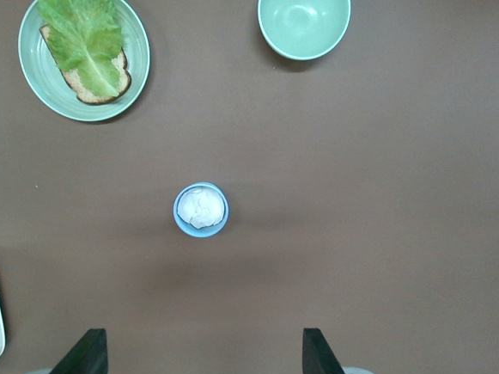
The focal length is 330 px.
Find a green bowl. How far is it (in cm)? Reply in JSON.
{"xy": [301, 29], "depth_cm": 51.8}
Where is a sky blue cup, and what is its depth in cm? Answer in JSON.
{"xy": [203, 232], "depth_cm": 50.2}
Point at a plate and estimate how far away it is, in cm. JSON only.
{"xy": [44, 76], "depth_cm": 52.3}
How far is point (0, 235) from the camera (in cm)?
58.5
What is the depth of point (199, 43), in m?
0.530
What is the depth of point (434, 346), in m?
0.646
